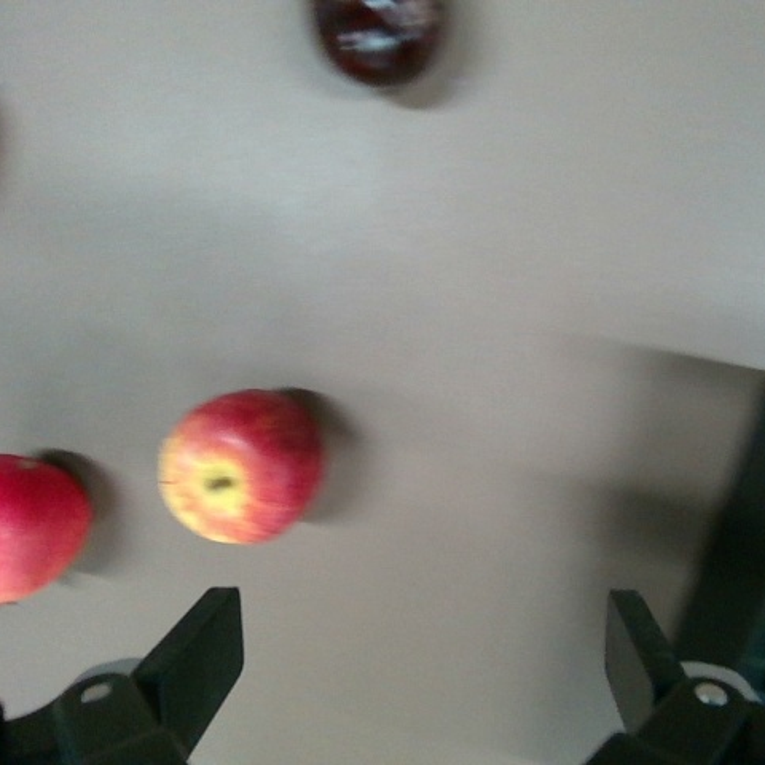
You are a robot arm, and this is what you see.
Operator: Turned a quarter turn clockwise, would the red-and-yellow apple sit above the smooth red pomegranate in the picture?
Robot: no
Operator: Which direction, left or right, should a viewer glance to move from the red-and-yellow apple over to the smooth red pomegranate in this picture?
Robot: left
